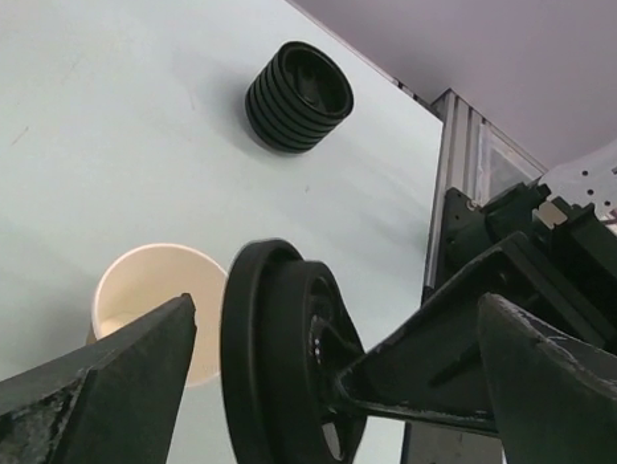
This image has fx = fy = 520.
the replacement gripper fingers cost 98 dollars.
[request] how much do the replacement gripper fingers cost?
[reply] they cost 98 dollars.
[request] Which one is closer to the lens, point (x=179, y=317) or point (x=321, y=216), in this image? Tell me briefly.
[reply] That's point (x=179, y=317).
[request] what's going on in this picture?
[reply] a gripper's dark fingers are over a pale table with a round black part between them, a light-coloured cup behind it and a ribbed black cylinder lying further back.
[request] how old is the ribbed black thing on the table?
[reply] i can't tell its age from a photo.
